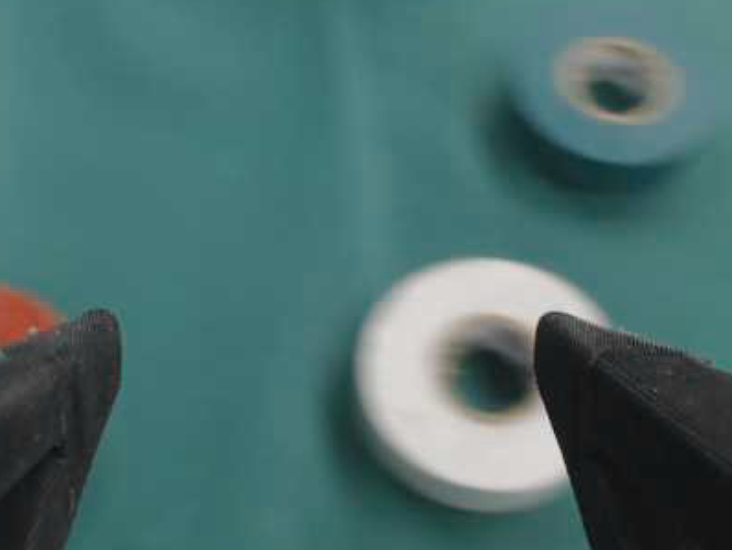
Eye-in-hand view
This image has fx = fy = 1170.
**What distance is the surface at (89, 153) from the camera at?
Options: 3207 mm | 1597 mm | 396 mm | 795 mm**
396 mm

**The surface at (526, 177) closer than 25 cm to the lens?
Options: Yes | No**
No

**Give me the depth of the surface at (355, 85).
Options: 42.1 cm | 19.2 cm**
42.1 cm

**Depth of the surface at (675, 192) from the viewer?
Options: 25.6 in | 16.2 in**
16.2 in

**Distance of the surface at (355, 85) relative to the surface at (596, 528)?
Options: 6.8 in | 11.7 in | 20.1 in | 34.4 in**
11.7 in

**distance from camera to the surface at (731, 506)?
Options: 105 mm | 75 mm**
105 mm

